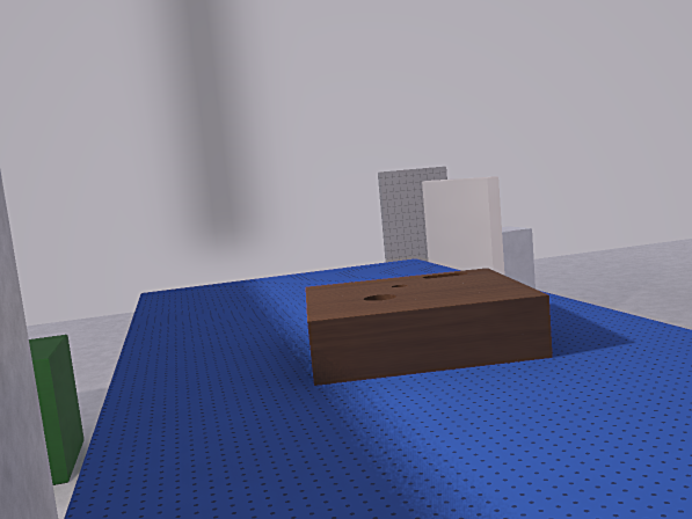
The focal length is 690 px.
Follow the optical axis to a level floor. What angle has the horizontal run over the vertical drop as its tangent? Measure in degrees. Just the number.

84

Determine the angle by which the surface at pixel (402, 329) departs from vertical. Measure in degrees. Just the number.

0

